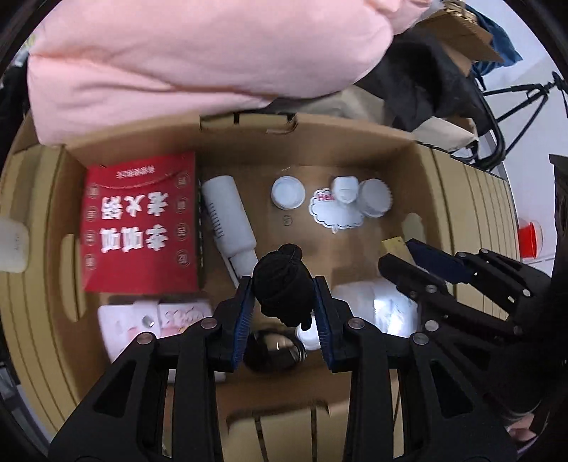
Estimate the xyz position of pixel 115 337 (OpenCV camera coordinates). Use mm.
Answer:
(-136, 90, 122)

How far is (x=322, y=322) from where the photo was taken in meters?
0.083

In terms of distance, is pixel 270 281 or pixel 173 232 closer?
pixel 270 281

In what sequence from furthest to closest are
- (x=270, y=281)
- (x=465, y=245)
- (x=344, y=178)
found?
(x=465, y=245) > (x=344, y=178) > (x=270, y=281)

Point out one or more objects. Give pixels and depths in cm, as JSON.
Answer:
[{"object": "cardboard box", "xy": [418, 167], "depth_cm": 17.2}]

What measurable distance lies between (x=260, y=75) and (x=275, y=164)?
0.084m

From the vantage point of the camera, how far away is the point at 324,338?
75 mm

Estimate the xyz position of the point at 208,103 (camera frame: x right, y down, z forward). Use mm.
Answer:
(-60, -99, 150)

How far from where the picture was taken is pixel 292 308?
0.103m

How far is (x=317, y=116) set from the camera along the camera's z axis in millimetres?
147

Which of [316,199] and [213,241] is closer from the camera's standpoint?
[213,241]

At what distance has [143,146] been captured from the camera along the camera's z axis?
12.9 cm

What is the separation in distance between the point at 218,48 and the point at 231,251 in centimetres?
14.4

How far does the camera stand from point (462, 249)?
25.1cm

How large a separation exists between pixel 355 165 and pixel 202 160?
150 millimetres

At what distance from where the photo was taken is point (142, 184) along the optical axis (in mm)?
136

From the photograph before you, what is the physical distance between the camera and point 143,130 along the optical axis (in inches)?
4.58

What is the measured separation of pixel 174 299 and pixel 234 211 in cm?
8.1
